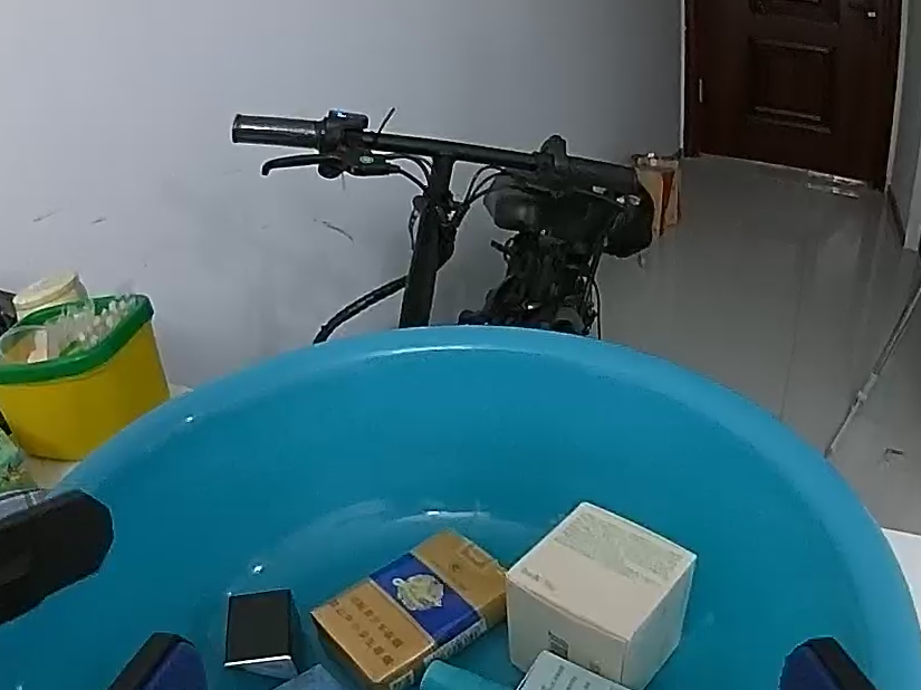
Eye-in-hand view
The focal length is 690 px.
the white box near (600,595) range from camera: 25.5 centimetres
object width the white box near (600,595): 7.2 centimetres
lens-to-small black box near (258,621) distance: 28.7 centimetres
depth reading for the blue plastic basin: 34.3 centimetres
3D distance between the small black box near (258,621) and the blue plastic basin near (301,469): 8.7 centimetres
